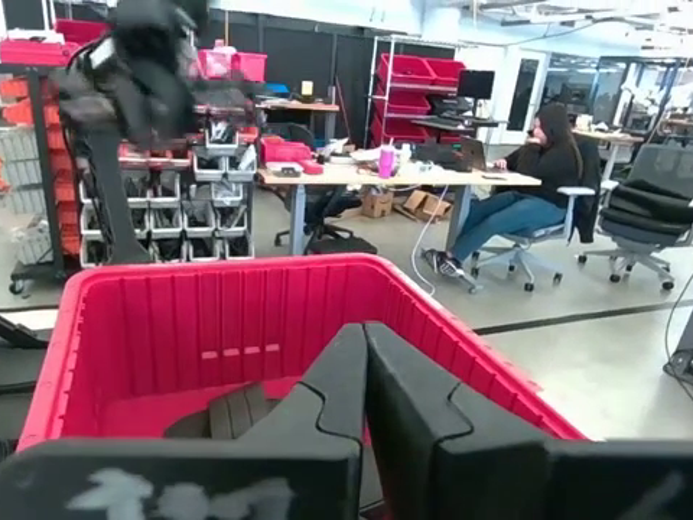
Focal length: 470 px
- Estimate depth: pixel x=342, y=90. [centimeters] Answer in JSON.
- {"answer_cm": 508.9}
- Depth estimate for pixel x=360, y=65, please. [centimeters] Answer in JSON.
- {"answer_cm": 510.6}
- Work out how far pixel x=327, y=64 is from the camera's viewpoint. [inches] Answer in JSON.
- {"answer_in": 194.2}
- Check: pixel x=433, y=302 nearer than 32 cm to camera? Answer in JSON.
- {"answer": false}
